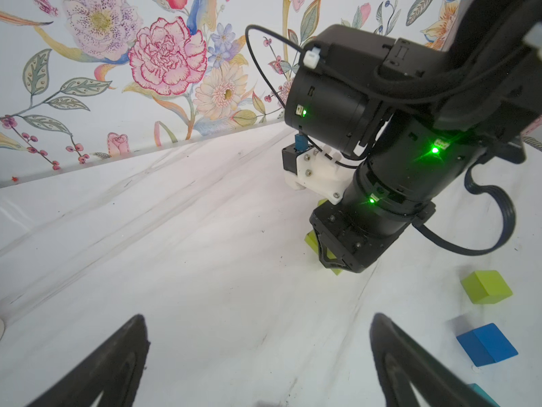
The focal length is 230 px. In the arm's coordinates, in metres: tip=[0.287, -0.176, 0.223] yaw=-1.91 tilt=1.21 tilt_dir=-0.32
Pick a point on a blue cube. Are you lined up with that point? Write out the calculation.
Blue cube: at (484, 342)
Spot straight below the gripper: (263, 389)
Error right in the picture ~ 0.240 m
Error up in the picture ~ 0.032 m
Picture right, in the arm's axes = (cos(yaw), sin(yaw)) = (cos(-1.91), sin(-1.91)) = (-0.333, -0.943)
Picture up, in the arm's axes = (-sin(yaw), cos(yaw)) = (0.943, -0.333)
Move = error right * picture right + error up * picture up = 0.240 * (-0.333, -0.943) + 0.032 * (0.943, -0.333) = (-0.050, -0.237) m
Goal = tip + move = (0.287, -0.176) + (-0.050, -0.237) = (0.237, -0.413) m
Length of the move = sqrt((-0.050)**2 + (-0.237)**2) = 0.242 m
Lined up (within 0.02 m)? 0.242 >= 0.02, so no
